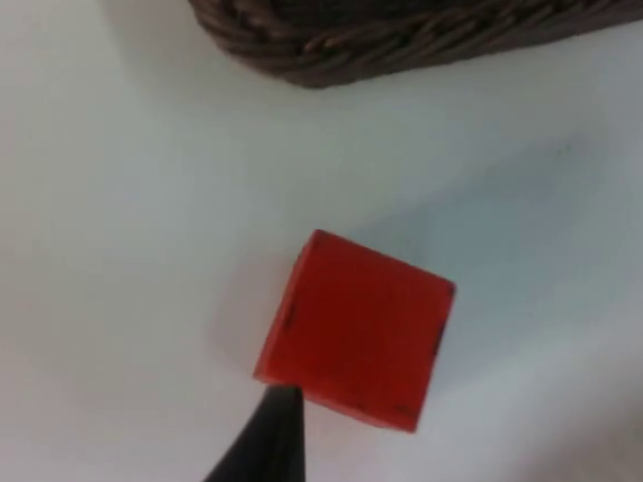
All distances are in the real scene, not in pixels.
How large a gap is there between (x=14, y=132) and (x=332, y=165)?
121 mm

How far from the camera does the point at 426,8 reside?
284mm

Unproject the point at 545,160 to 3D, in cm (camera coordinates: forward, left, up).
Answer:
(29.2, -9.5, 3.4)

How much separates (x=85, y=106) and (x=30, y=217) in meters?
0.05

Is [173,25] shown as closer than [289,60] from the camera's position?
No

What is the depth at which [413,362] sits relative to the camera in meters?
0.21

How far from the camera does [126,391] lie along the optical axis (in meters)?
0.24

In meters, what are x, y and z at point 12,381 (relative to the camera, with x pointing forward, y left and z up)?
(0.237, 0.105, -0.048)

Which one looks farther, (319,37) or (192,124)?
(192,124)

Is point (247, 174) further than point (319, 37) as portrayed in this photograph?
Yes

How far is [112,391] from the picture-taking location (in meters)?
0.24

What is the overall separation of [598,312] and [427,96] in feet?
0.37

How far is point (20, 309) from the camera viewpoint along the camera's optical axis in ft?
0.80

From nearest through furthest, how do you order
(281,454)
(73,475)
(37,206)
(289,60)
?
(281,454) → (289,60) → (73,475) → (37,206)

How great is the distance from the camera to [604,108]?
11.93 inches

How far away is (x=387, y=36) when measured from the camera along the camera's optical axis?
21.4 cm

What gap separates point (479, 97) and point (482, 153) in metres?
0.03

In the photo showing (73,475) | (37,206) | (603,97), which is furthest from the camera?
(603,97)

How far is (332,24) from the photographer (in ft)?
0.90

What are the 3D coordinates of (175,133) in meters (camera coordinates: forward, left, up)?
(0.271, 0.057, 0.042)

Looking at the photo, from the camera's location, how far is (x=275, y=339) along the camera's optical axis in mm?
207

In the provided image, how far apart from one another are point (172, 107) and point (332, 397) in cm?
13.6

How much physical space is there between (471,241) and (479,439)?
0.08 metres
